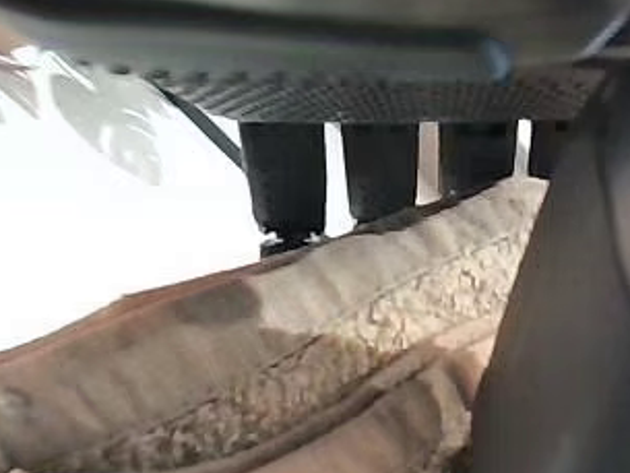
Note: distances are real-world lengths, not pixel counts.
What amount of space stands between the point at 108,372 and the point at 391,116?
5.6cm

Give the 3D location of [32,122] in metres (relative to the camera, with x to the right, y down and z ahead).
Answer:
(-0.432, -0.173, 1.107)

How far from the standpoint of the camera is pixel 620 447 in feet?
0.20

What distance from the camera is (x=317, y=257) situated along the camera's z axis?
0.298 feet

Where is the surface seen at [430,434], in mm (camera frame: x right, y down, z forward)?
(16, 28, 85)

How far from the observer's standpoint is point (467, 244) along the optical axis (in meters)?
0.09

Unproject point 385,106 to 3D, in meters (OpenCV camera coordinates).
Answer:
(0.010, -0.017, 0.086)

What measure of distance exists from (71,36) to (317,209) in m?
0.08

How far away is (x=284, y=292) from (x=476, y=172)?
0.190ft

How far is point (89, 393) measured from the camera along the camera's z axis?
0.331 ft

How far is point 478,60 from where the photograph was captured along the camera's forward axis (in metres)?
0.06

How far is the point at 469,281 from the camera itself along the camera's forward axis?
0.294ft

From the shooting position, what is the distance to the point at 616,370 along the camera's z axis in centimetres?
5.8

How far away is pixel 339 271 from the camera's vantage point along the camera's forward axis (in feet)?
0.30

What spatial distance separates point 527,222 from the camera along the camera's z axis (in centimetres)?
9.9
